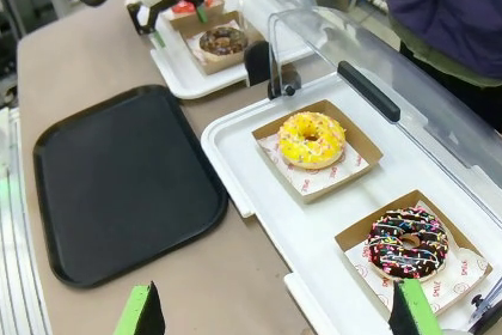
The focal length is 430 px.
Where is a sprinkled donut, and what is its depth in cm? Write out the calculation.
Position in the image: (416, 226)
Edge pixels: (367, 244), (447, 244)
Span in pixels = 447 - 367 = 80 px
True span ≈ 9.3 cm
Distance from the camera = focal length × true span / span in pixels = 430 × 9.3 / 80 = 50.0 cm
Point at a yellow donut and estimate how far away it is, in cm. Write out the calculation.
Position in the image: (312, 140)
Edge pixels: (280, 140), (344, 140)
Span in pixels = 344 - 280 = 64 px
True span ≈ 8.9 cm
Distance from the camera = focal length × true span / span in pixels = 430 × 8.9 / 64 = 59.8 cm
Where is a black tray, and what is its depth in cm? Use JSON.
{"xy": [129, 187], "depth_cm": 59.7}
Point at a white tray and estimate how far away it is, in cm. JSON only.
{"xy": [347, 320], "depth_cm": 45.2}
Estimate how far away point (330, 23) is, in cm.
55.6
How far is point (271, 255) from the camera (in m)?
0.52
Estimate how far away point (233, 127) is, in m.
0.65
